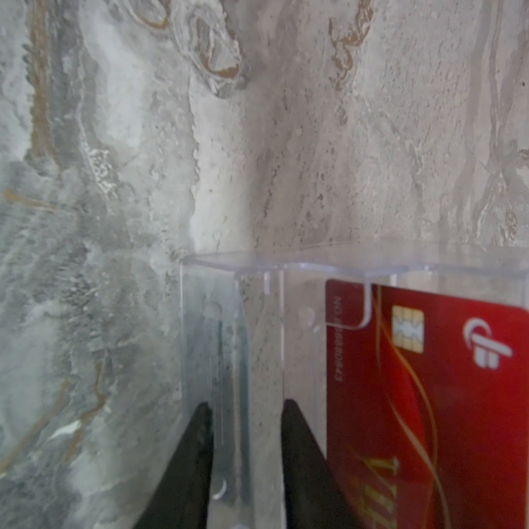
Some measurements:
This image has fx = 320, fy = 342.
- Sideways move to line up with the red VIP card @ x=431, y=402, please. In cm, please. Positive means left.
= -4.7
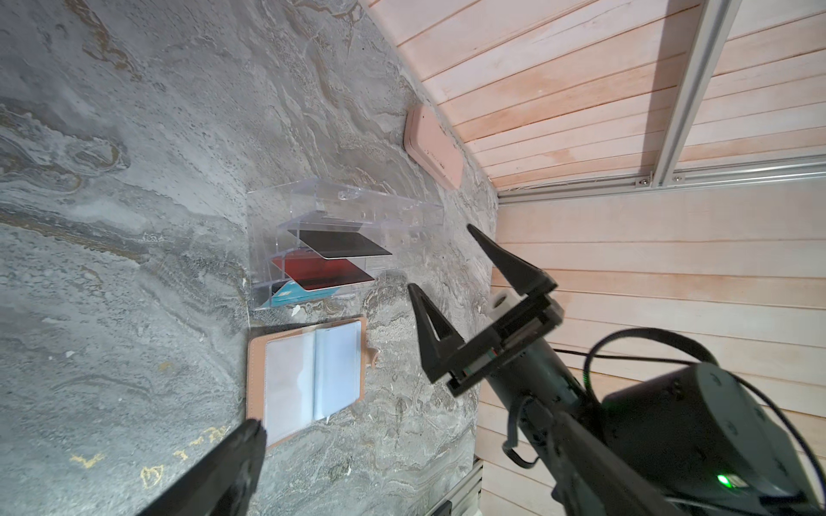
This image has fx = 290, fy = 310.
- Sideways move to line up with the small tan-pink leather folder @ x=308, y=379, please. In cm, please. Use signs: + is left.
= +10.3
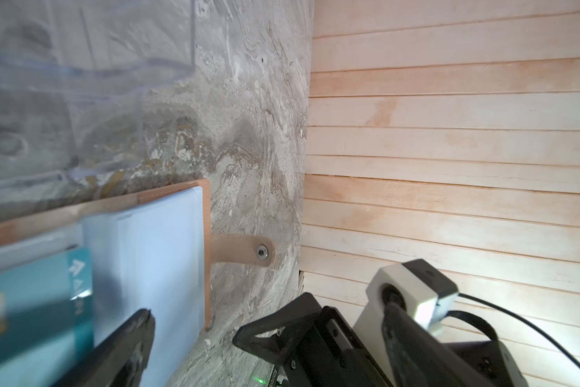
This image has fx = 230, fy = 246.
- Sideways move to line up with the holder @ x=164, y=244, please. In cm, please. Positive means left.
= +5.3
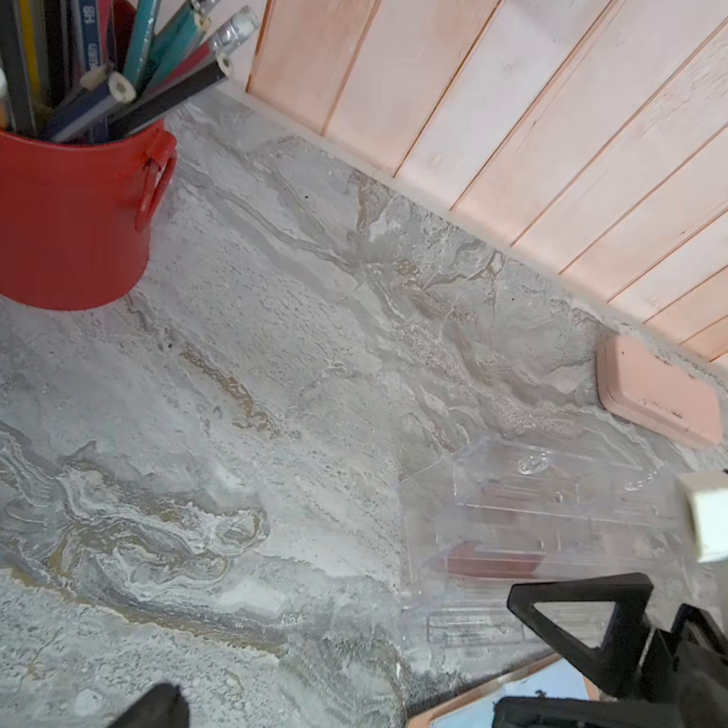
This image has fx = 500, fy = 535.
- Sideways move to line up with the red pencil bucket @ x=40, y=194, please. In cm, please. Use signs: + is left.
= +15.2
